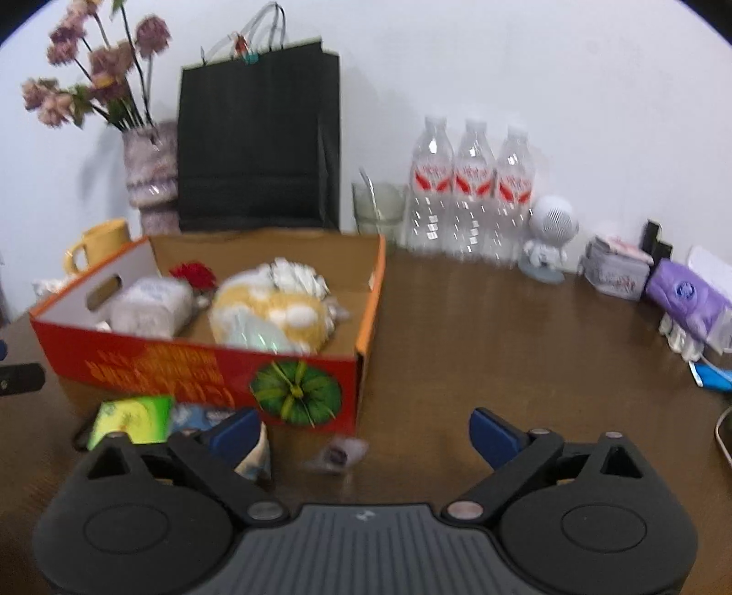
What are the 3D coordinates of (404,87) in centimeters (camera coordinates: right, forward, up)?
(5.9, 43.6, 38.1)

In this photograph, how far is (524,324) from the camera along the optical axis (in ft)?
1.20

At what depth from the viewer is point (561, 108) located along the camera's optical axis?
0.40 metres

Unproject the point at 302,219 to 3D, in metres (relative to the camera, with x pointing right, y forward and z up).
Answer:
(-0.092, 0.461, 0.157)

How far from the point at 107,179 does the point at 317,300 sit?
74.3 cm

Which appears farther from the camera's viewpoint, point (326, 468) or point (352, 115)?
point (352, 115)

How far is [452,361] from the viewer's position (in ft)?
1.00

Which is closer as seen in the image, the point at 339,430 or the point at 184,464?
the point at 184,464

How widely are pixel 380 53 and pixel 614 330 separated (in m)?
0.54

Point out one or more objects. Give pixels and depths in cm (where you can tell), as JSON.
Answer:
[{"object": "glass", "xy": [380, 208]}, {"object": "yellow plush toy", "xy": [275, 316]}, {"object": "green packet", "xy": [133, 419], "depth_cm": 19.3}]

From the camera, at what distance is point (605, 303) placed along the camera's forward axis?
43.5 centimetres

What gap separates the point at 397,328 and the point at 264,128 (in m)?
0.34

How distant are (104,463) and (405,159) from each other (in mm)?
555

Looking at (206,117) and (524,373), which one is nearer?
(524,373)

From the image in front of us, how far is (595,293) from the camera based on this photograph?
464 mm

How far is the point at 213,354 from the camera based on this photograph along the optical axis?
0.633 ft

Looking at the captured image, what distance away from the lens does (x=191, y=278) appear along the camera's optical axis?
1.090 ft

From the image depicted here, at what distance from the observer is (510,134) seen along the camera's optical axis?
16.72 inches
